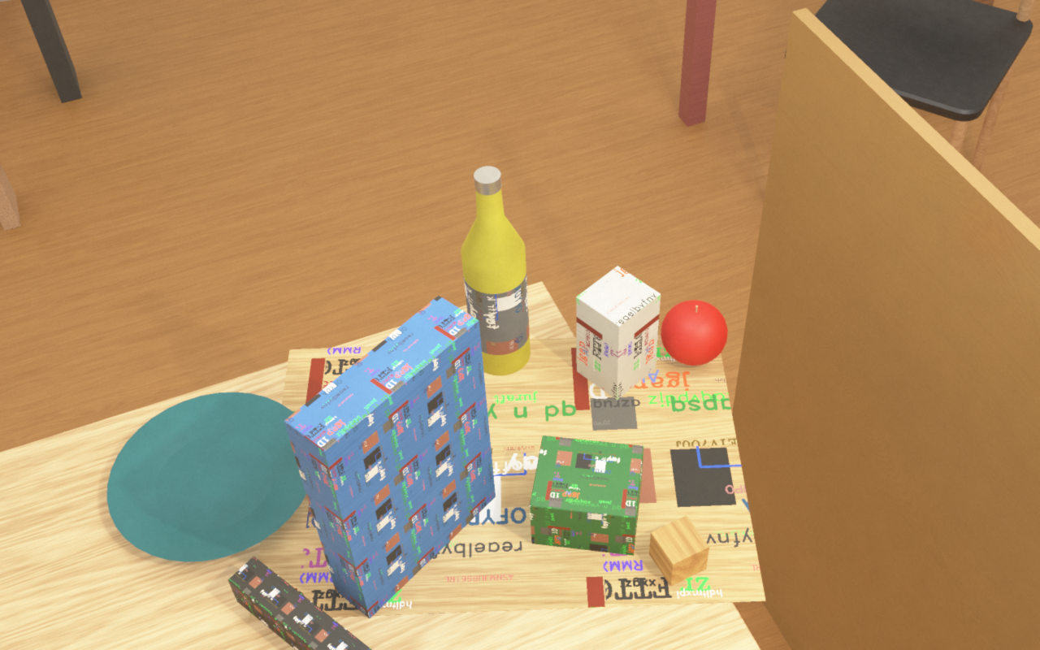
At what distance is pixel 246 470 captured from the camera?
141.2 cm

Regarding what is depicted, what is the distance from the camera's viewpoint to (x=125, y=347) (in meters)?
2.706

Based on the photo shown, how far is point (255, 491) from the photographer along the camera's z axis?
1.392m

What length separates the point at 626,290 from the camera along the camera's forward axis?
140.5 cm

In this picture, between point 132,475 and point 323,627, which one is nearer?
point 323,627

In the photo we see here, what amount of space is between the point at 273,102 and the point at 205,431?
2.037 m

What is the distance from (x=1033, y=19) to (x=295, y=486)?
2926 mm

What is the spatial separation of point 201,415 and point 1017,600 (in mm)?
1009

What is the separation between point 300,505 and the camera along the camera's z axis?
138.0 centimetres

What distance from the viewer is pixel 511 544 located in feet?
4.372

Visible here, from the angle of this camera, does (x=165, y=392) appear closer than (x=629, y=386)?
No

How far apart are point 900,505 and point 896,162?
499 millimetres

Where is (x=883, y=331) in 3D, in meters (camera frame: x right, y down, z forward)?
(0.461, 0.009, 1.494)

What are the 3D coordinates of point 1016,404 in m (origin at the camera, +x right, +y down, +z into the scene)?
(0.539, 0.086, 1.278)

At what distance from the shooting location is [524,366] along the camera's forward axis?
4.959 feet

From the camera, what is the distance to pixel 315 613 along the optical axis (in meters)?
1.230

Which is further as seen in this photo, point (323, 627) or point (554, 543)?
point (554, 543)
